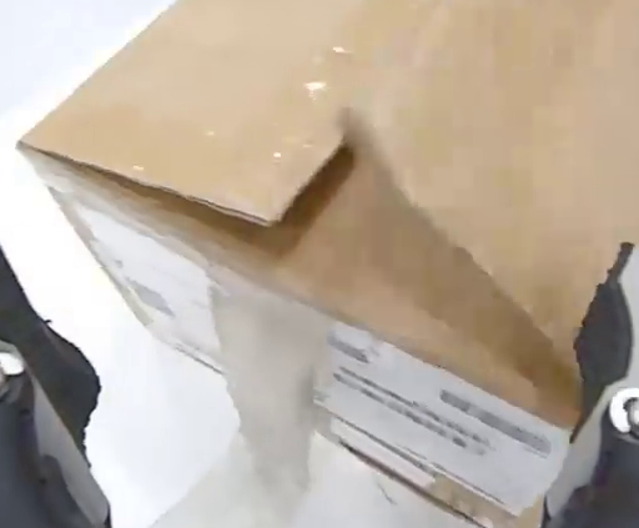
Question: Between the surface at (333, 219) and the surface at (90, 41), what's the distance?
(1) 74.5cm (2) 158.9cm
Answer: 2

Question: What is the true 3D distance from the surface at (346, 514) to the surface at (11, 33)?
(1) 82.5cm (2) 172.9cm
Answer: 2

Question: Would the surface at (11, 33) be more than 300cm from the camera in this shot?
(1) Yes (2) No
Answer: 2

Question: Report the depth value at the surface at (117, 412).
(1) 59.2cm (2) 33.5cm (3) 19.0cm
Answer: 2

